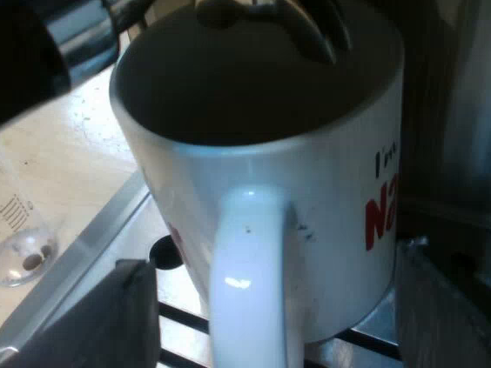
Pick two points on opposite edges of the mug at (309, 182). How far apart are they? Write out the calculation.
Real span ≈ 7.0 cm
Endpoints: (152, 193), (397, 176)
Apparent span = √((397 - 152)² + (193 - 176)²) = 246 px
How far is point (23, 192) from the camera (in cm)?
27.9
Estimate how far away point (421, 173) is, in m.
0.213
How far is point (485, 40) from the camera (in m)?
0.163
